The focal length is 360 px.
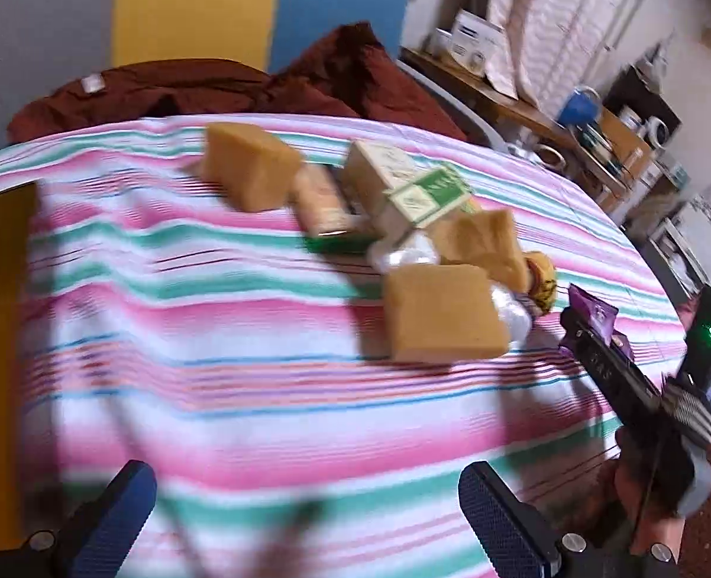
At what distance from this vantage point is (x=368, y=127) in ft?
1.518

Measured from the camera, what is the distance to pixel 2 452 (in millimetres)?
81

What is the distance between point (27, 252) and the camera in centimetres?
12.8

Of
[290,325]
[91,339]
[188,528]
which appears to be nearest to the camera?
[188,528]

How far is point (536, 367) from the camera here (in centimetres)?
26.5

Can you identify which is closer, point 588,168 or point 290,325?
point 290,325

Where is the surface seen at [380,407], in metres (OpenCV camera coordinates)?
(0.015, 0.066, 0.196)

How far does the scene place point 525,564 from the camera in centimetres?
6.0

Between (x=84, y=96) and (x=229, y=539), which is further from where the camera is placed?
(x=84, y=96)

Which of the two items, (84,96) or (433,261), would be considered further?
(84,96)

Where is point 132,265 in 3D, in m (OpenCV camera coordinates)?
(-0.143, -0.021, 0.205)

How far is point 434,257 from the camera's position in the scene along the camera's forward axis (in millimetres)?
242

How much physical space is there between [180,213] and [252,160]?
66 millimetres

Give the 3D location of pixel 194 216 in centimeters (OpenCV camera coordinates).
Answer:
(-11.4, -5.6, 24.3)

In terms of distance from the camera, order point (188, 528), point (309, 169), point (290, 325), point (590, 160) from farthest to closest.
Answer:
point (590, 160), point (309, 169), point (290, 325), point (188, 528)

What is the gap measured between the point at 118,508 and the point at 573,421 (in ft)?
0.996

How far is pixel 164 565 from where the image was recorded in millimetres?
107

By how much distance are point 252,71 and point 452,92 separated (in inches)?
24.60

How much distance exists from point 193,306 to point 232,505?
0.385ft

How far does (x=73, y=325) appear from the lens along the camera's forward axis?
0.159 meters

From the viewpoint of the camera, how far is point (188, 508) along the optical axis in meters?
0.121

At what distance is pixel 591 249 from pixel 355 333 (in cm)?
48.7

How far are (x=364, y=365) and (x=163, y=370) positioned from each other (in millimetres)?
114
